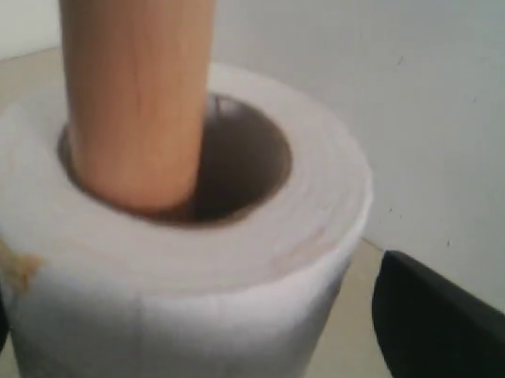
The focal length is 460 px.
(1) The roll at pixel (132, 309): nearer than 43 millimeters to the end effector's fingertips? Answer yes or no.
Solution: No
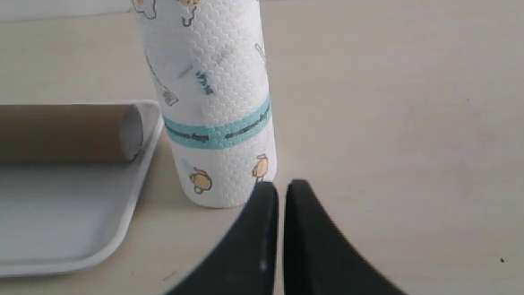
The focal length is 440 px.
(2) The cardboard tube at pixel (74, 133): nearer than 200 millimeters to the end effector's fingertips? Answer yes or no.
Solution: No
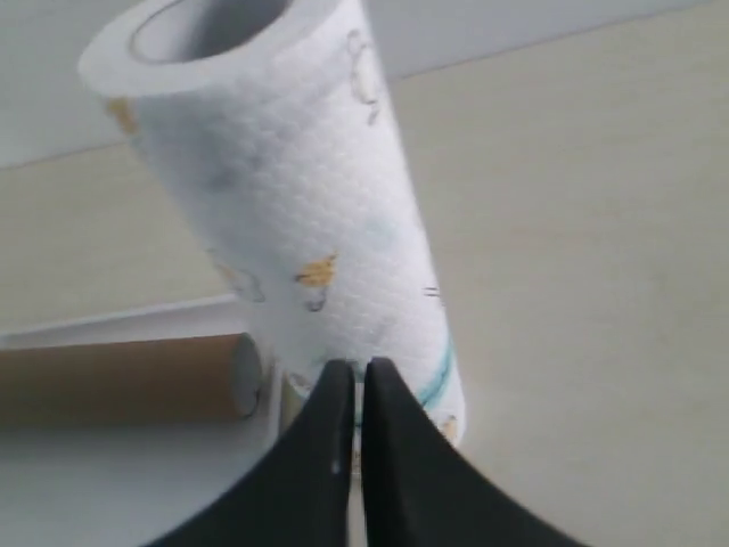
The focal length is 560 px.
(3) The roll at pixel (254, 105): nearer than 30 millimeters to the end effector's fingertips? Answer yes or no.
Solution: No
